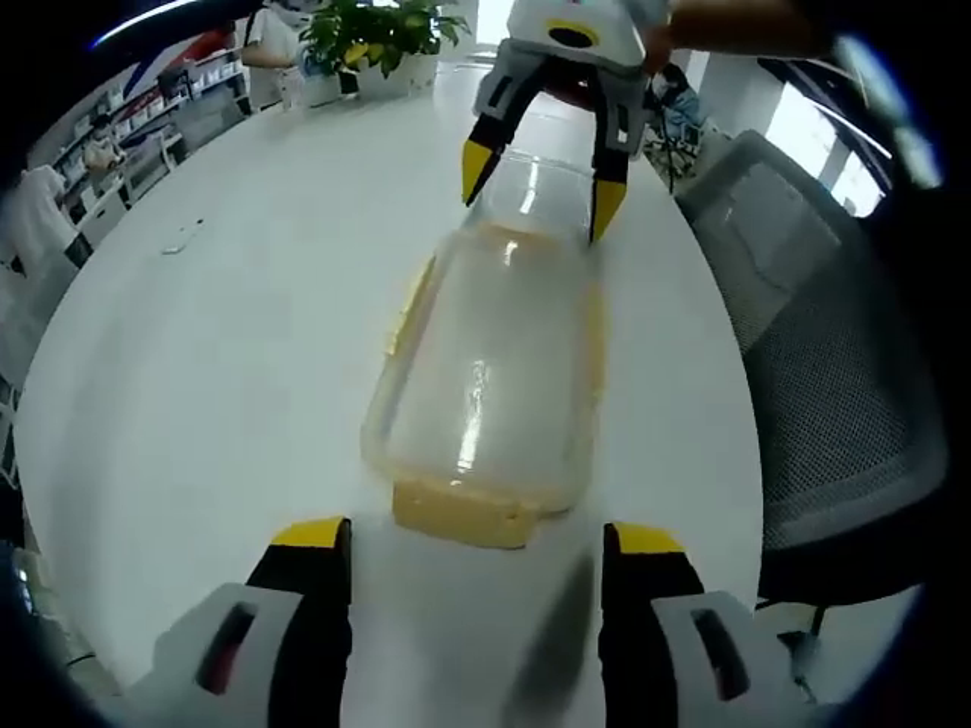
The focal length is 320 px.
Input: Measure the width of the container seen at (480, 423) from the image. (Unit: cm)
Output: 12.3
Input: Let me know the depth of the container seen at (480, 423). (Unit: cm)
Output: 16.1
